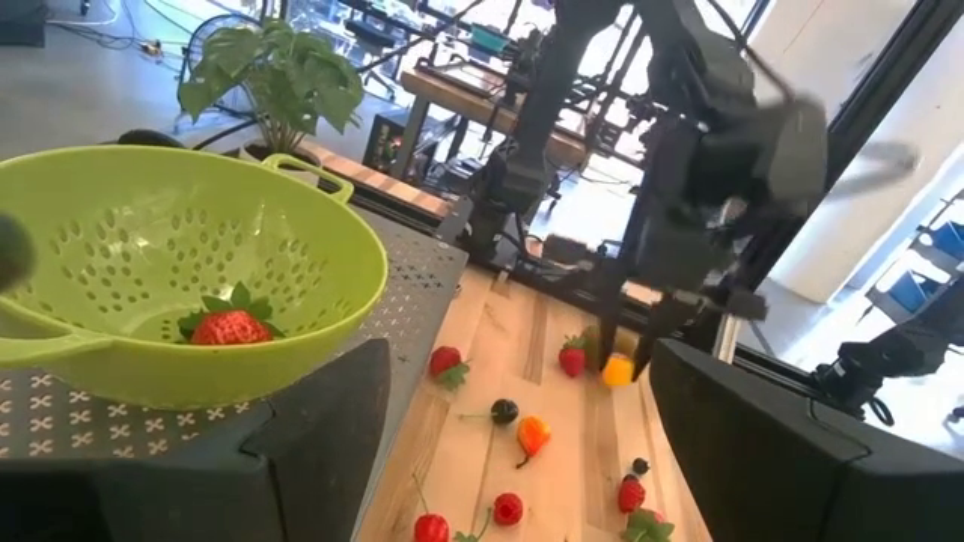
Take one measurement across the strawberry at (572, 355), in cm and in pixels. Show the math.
Real size ≈ 4.9 cm
Endpoints: (572, 337), (572, 377)
Size in pixels = 377 − 337 = 40 px
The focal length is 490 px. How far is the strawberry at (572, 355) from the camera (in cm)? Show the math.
Distance = focal length × real size ÷ size in pixels = 490 × 4.9 ÷ 40 = 60.0 cm
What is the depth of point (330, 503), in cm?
7.4
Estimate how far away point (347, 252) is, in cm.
25.3
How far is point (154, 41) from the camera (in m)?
3.373
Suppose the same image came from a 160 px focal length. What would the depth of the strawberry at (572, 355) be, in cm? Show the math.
Distance = focal length × real size ÷ size in pixels = 160 × 4.9 ÷ 40 = 19.6 cm
